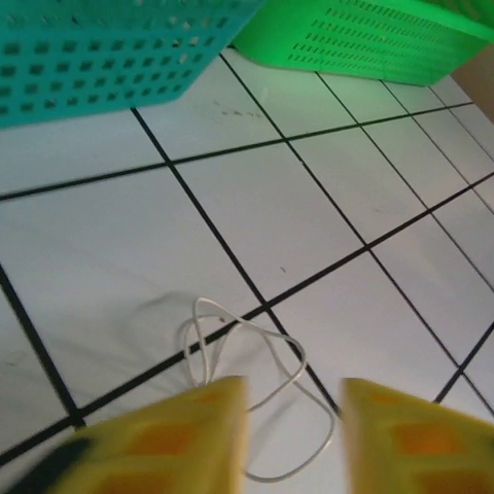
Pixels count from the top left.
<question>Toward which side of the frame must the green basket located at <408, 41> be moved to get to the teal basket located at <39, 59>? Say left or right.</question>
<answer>Left</answer>
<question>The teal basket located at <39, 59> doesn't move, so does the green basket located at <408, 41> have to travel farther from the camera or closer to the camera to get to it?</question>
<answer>Closer</answer>
